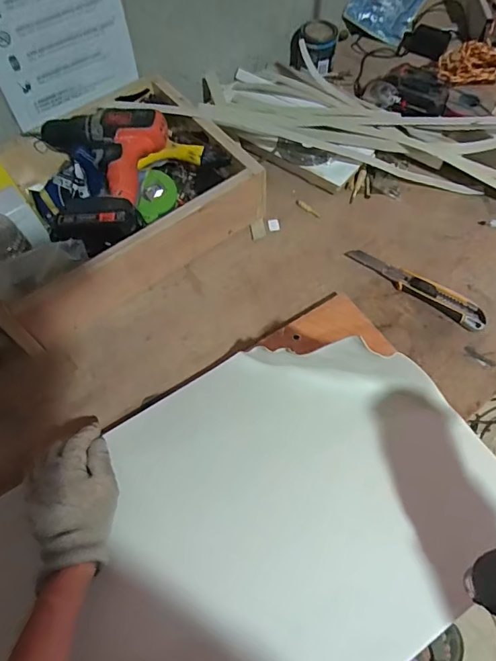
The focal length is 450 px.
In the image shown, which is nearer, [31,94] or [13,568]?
[13,568]

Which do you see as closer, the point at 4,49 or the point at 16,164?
the point at 4,49

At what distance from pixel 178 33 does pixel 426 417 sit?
26.39 inches

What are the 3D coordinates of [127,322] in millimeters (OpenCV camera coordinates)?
(-171, -11, 639)

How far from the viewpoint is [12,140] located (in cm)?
69.5

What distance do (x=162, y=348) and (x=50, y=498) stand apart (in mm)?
240

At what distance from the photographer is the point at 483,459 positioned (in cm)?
52.0

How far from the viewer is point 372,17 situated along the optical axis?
87.9 cm

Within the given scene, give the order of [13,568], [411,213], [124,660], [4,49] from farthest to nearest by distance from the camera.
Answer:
[411,213], [4,49], [13,568], [124,660]

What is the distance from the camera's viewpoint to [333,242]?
0.695 metres

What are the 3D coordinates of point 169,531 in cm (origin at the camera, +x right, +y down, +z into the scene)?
(-8.6, 21.8, 48.9)

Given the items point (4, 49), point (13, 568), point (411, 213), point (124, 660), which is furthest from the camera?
point (411, 213)

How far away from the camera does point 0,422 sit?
575 millimetres

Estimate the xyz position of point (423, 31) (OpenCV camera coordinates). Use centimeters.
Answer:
(33.9, -57.9, 87.2)

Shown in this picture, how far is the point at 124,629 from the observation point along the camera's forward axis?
43.9cm

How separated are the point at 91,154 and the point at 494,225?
0.608 metres

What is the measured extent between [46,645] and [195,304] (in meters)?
0.419

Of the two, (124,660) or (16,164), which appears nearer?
(124,660)

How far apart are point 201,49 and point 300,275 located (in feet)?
1.376

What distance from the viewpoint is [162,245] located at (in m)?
0.622

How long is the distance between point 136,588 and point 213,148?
0.572 meters

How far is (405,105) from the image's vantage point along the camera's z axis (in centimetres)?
76.6

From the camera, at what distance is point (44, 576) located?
16.68 inches
